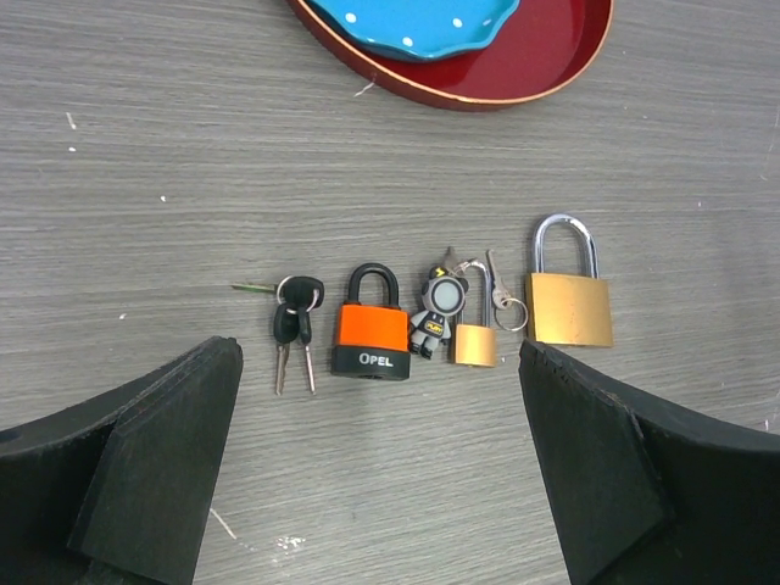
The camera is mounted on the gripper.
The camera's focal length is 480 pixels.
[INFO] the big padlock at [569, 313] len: 0.099 metres
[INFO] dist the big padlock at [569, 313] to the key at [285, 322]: 0.195 metres
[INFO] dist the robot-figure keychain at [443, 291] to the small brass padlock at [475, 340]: 0.039 metres
